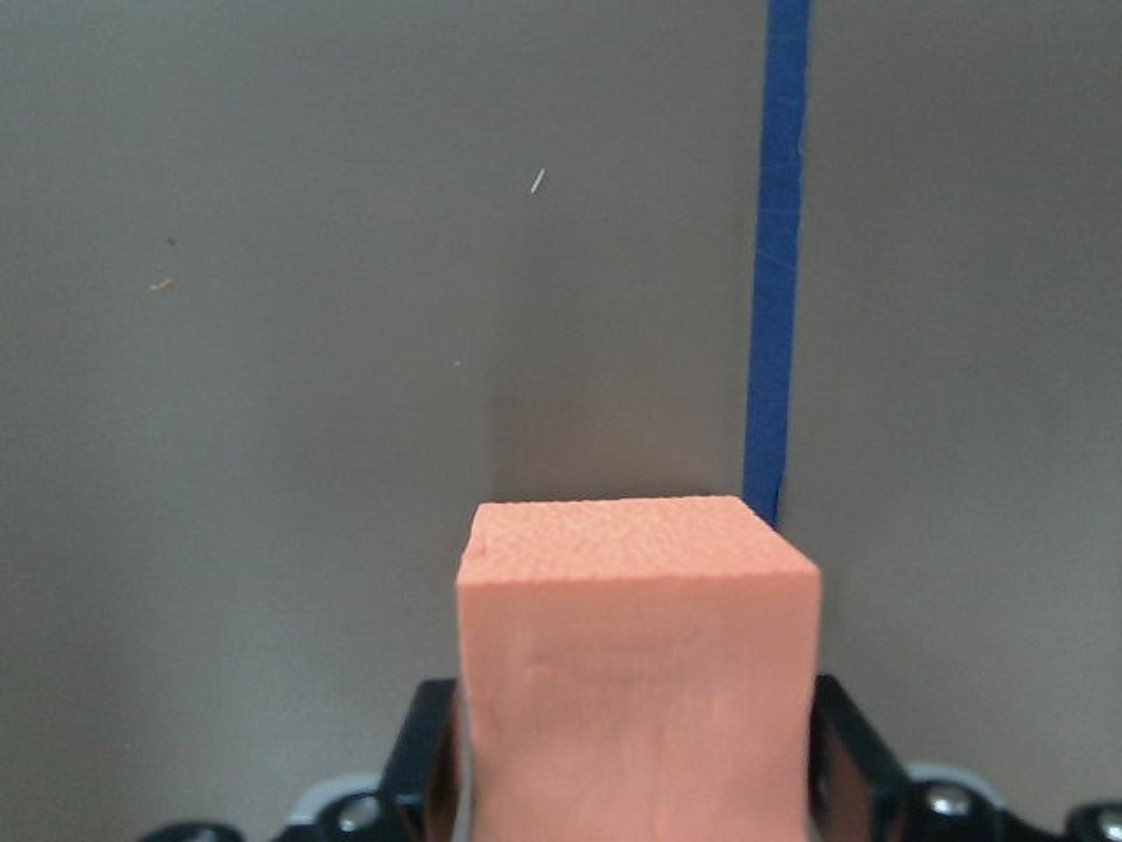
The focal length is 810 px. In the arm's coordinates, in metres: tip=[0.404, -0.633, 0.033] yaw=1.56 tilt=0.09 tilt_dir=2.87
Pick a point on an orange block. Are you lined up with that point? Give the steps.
Orange block: at (640, 632)
Going straight down, the gripper lands at: (625, 717)
Offset right in the image ≈ 0.001 m
Offset up in the image ≈ 0.024 m
Image right, in the arm's axes = (cos(yaw), sin(yaw)) = (cos(1.56), sin(1.56)) = (0.011, 1.000)
Image up, in the arm's axes = (-sin(yaw), cos(yaw)) = (-1.000, 0.011)
Move = offset right × image right + offset up × image up = 0.001 × (0.011, 1.000) + 0.024 × (-1.000, 0.011) = (-0.024, 0.001) m
Target = tip + move = (0.404, -0.633) + (-0.024, 0.001) = (0.380, -0.632) m
Distance to move = √((-0.024)² + 0.001²) = 0.024 m
Lined up (within 0.02 m)? 0.024 ≥ 0.02, so no
